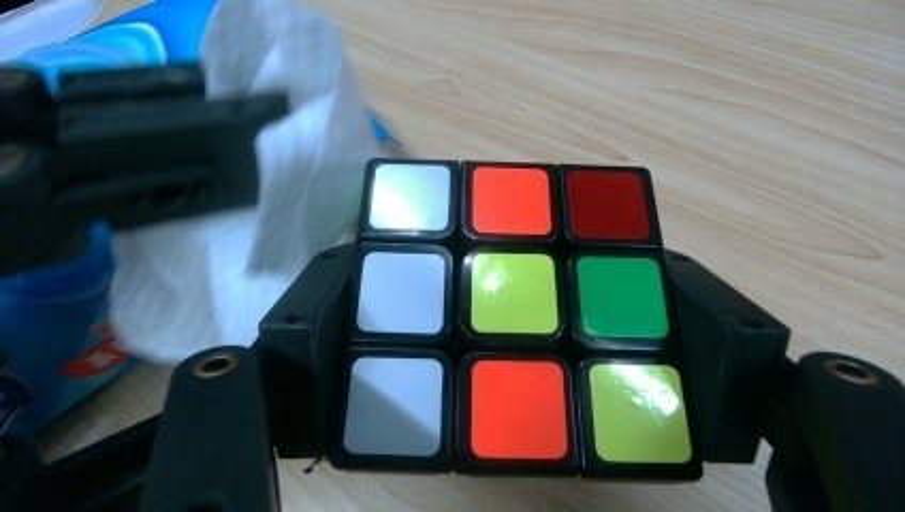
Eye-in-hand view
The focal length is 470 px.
From the scrambled colour cube @ (511, 314) to the wipe @ (278, 129) it is 0.060 m.
Of the wipe @ (278, 129) and the scrambled colour cube @ (511, 314), the one farther from the camera is the wipe.
The real width of the scrambled colour cube @ (511, 314) is roughly 0.049 m.
